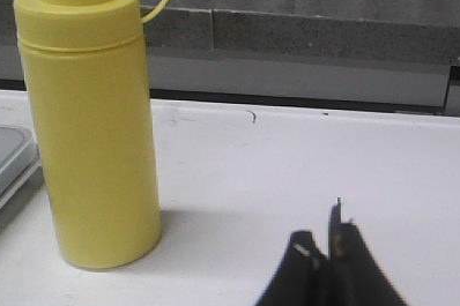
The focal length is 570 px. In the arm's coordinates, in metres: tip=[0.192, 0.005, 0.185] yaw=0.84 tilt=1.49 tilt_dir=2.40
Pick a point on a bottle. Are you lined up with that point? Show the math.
Bottle: pixel (79, 20)
Going straight down, the gripper lands: below the image
Offset right in the image ≈ -0.118 m
Offset up in the image ≈ 0.181 m
Image right, in the arm's axes = (cos(yaw), sin(yaw)) = (cos(0.84), sin(0.84)) = (0.667, 0.745)
Image up, in the arm's axes = (-sin(yaw), cos(yaw)) = (-0.745, 0.667)
Move = offset right · image right + offset up · image up = -0.118 · (0.667, 0.745) + 0.181 · (-0.745, 0.667) = (-0.214, 0.033) m
Target = tip + move = (0.192, 0.005) + (-0.214, 0.033) = (-0.022, 0.038) m
Distance to move = √((-0.214)² + 0.033²) = 0.217 m
Lined up (within 0.02 m)? 0.217 ≥ 0.02, so no
